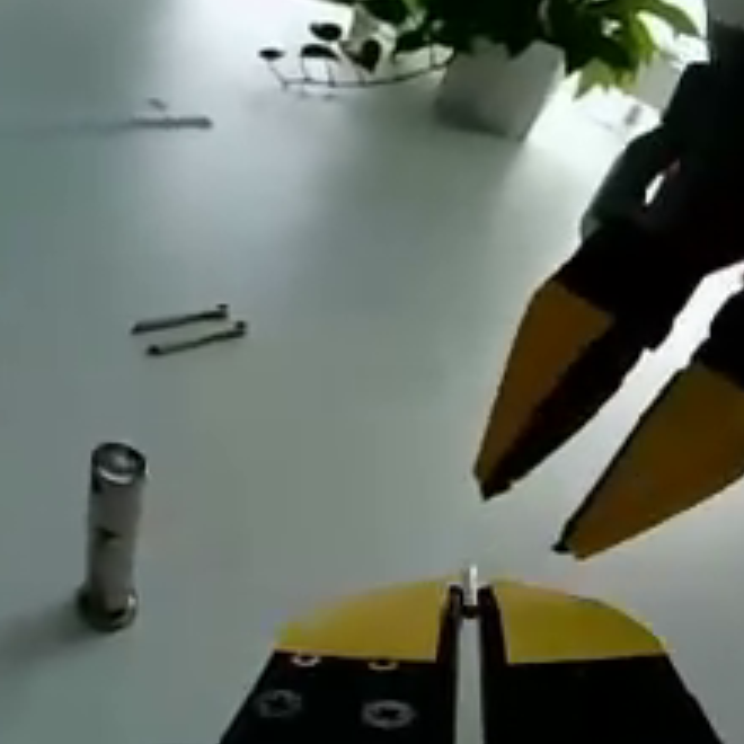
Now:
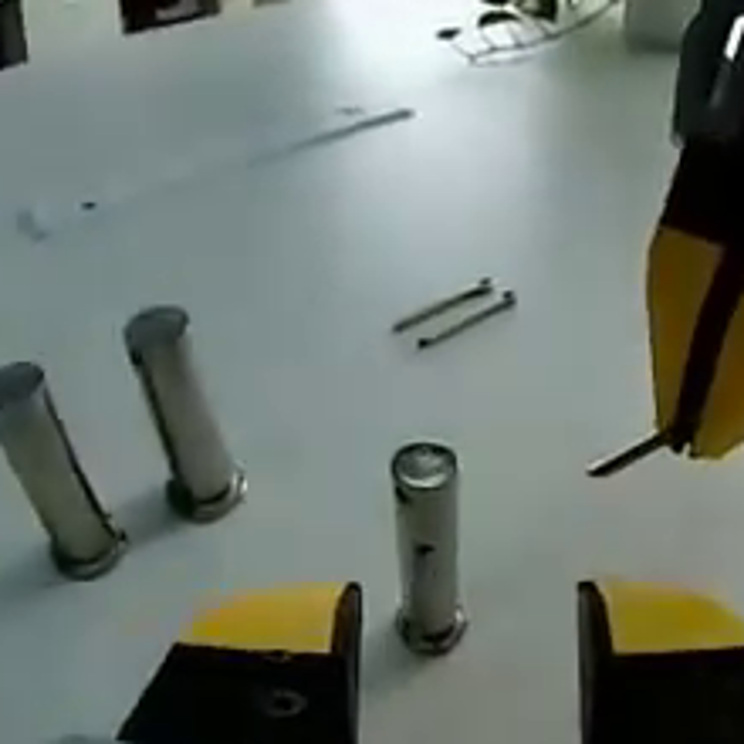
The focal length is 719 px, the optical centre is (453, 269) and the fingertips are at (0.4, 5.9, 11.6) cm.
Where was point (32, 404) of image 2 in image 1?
out of view
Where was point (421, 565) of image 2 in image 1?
[103, 549]
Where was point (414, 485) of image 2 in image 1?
[108, 478]
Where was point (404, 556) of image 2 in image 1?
[90, 537]
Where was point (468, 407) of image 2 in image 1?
[180, 419]
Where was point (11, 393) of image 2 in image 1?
out of view
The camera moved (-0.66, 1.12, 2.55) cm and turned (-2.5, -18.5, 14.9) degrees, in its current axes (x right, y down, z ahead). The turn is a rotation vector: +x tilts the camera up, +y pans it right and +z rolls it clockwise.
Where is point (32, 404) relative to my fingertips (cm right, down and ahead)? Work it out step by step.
Same point in image 1: out of view, so can't triangulate
Depth ≈ 15.4 cm
Right of the camera ≈ -10.5 cm
Down from the camera ≈ 3.4 cm
From the fingertips = (right, down, depth) - fingertips = (-10.5, 3.4, 15.4) - (0.4, 5.9, 11.6) = (-10.9, -2.5, 3.8) cm
Is that point where the fingertips would close? no
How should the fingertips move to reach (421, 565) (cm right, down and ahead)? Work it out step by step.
Same point in image 1: (103, 549)
Lens distortion: too large to triangulate
Depth ≈ 15.0 cm
Right of the camera ≈ -0.7 cm
Down from the camera ≈ 6.6 cm
From the fingertips = (right, down, depth) - fingertips = (-0.7, 6.6, 15.0) - (0.4, 5.9, 11.6) = (-1.1, 0.7, 3.4) cm
Is that point where the fingertips would close? no
